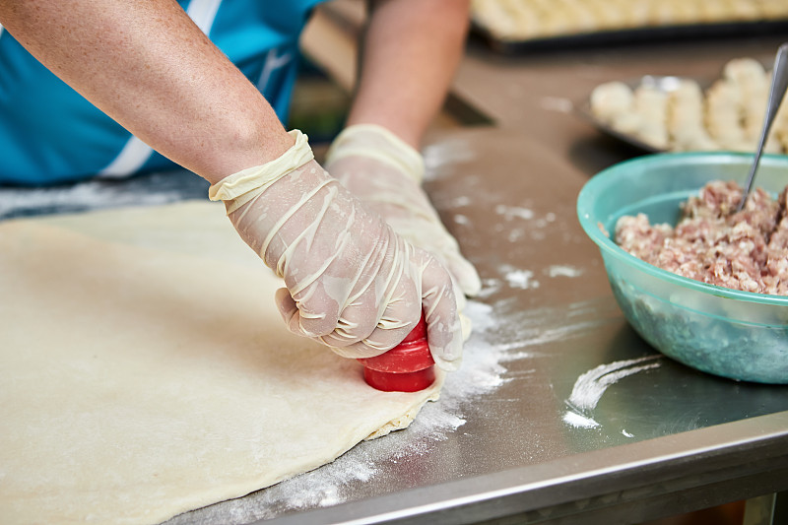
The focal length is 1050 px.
<question>What's the minimum gripper opening that fits around the latex glove located at <339, 261>? Reply in plain English.</question>
<answer>The latex glove located at <339, 261> measures 9.2 centimeters across.</answer>
<question>Any idea how far the glove cuff located at <261, 174> is from the red dough cutter located at <403, 364>? Reply in plain English.</question>
<answer>The estimated distance from the red dough cutter located at <403, 364> to the glove cuff located at <261, 174> is 16.9 centimeters.</answer>
<question>What's the depth to the red dough cutter? Reply in plain English.</question>
<answer>The distance between the lens and the red dough cutter is 72.8 centimeters.</answer>
